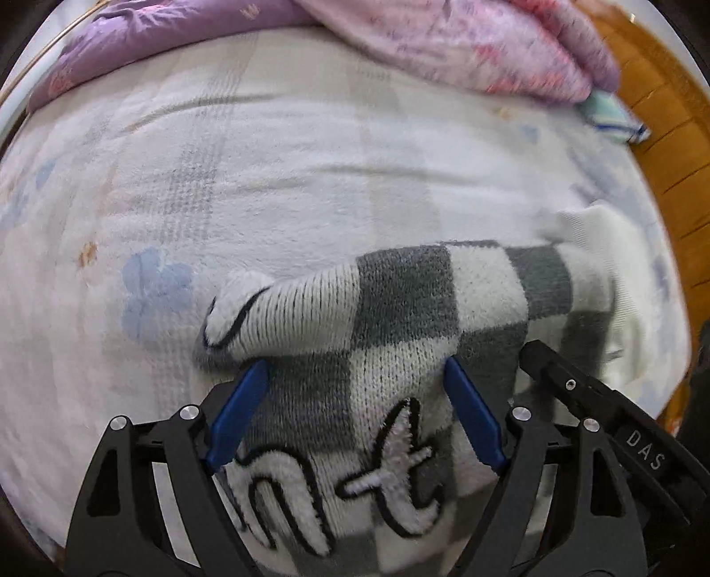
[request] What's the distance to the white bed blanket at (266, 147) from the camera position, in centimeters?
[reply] The depth is 17.5 cm.
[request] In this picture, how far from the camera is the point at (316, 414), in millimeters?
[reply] The point at (316, 414) sits about 120 mm away.
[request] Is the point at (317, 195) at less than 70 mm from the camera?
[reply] No.
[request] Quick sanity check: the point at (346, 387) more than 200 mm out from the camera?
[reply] No.
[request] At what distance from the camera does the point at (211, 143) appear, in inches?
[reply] 6.5 in from the camera.
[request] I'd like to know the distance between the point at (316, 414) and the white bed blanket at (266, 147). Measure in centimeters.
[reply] I get 18.0 cm.
